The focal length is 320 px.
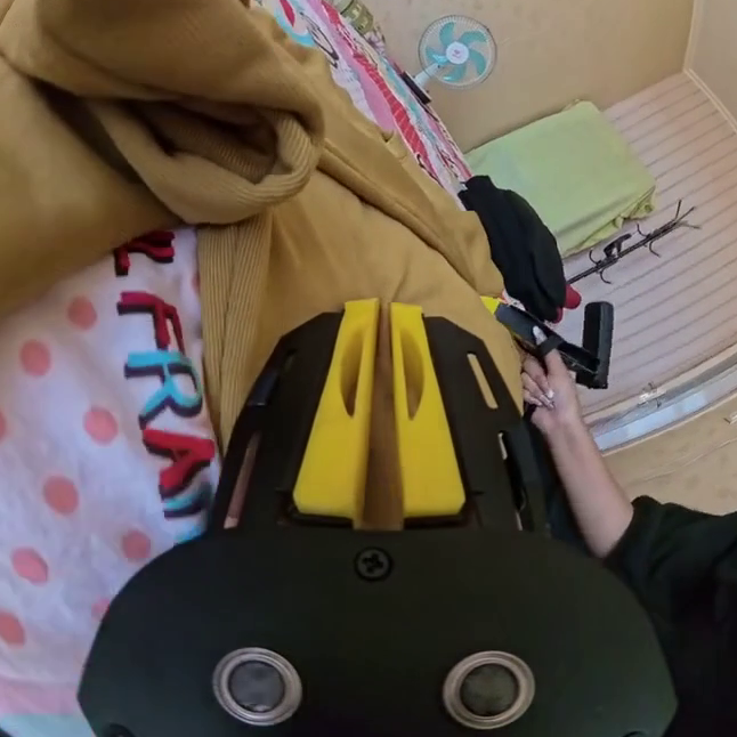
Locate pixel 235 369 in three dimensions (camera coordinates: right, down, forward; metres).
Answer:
(-0.047, 0.001, 0.110)

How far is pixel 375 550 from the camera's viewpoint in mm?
55

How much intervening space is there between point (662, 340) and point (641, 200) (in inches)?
49.85

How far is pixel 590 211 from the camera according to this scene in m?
1.96

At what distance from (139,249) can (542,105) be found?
3.19 metres

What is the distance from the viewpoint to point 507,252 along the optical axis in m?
0.72

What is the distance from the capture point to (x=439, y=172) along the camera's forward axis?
71.5 cm

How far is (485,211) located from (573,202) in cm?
200.1

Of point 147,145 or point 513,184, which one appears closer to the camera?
point 147,145

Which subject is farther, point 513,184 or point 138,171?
point 513,184

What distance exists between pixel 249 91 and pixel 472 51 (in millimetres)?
1961

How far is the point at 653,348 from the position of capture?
2207mm

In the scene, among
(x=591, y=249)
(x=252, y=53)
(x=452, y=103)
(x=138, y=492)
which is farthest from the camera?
(x=591, y=249)

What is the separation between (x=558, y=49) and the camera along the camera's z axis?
1259 millimetres

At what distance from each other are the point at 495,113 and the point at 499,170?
0.50m

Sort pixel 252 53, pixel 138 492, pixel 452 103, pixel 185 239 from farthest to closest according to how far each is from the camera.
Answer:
1. pixel 452 103
2. pixel 185 239
3. pixel 138 492
4. pixel 252 53

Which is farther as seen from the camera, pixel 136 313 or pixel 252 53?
pixel 136 313

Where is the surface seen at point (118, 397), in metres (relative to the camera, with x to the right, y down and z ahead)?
(-0.074, 0.011, 0.080)

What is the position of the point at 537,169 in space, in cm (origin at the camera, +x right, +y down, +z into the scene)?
(140.9, -160.7, 209.2)

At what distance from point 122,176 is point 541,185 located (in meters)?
2.88

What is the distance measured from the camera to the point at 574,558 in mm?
49

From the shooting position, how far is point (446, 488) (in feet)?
0.23

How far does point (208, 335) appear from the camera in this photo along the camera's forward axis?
10.9 centimetres
